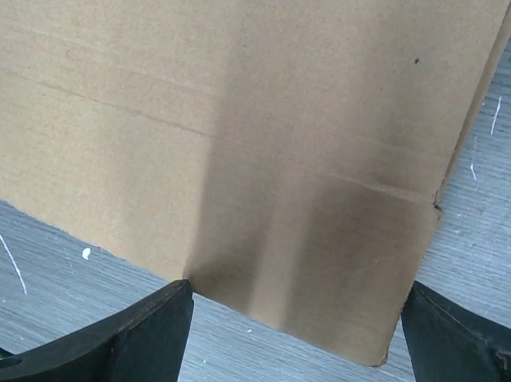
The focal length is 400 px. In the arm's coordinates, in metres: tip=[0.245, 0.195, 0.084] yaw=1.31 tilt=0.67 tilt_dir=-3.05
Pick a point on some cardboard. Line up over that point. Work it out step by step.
Cardboard: pixel (254, 145)
Where the gripper would land: (291, 285)
Gap right in the picture ~ -0.009 m
Gap up in the picture ~ 0.052 m
Picture right, in the arm's axes = (cos(yaw), sin(yaw)) = (cos(1.31), sin(1.31)) = (0.258, 0.966)
Picture up, in the arm's axes = (-sin(yaw), cos(yaw)) = (-0.966, 0.258)
Move = gap right * picture right + gap up * picture up = -0.009 * (0.258, 0.966) + 0.052 * (-0.966, 0.258) = (-0.053, 0.005) m
Goal = tip + move = (0.245, 0.195) + (-0.053, 0.005) = (0.192, 0.200) m
Distance to move = sqrt((-0.053)**2 + 0.005**2) = 0.053 m
Already lined up (within 0.02 m)? 0.053 >= 0.02, so no
